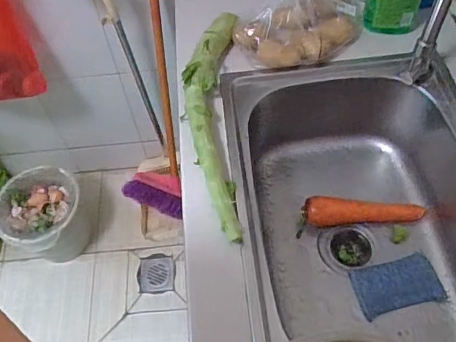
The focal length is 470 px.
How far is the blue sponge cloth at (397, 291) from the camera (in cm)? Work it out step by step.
Edges: (356, 297), (437, 275)
Physical size ≈ 14.8 cm
Apparent size = √((437 - 356)² + (297 - 275)²) = 84 px
Depth = focal length · physical size / apparent size = 470 · 14.8 / 84 = 82.8 cm
